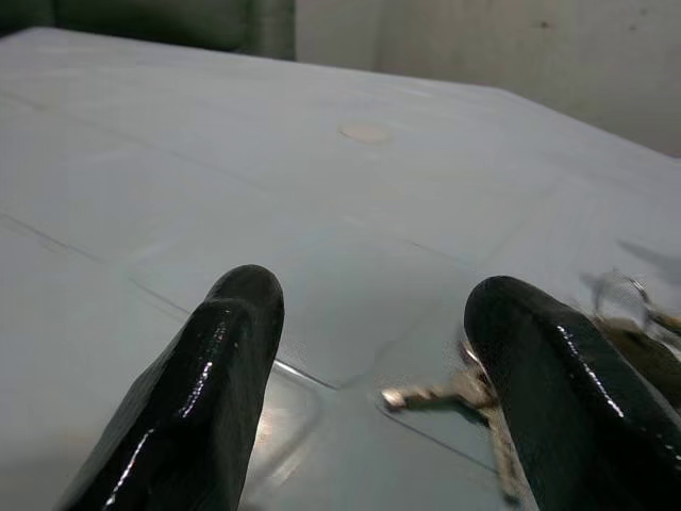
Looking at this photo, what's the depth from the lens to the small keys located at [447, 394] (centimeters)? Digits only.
13.8

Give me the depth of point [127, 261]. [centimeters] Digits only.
17.0

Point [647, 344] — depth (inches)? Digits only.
6.2

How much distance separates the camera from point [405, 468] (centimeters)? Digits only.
11.5

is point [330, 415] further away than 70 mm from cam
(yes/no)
yes

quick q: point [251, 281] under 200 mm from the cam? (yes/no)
yes

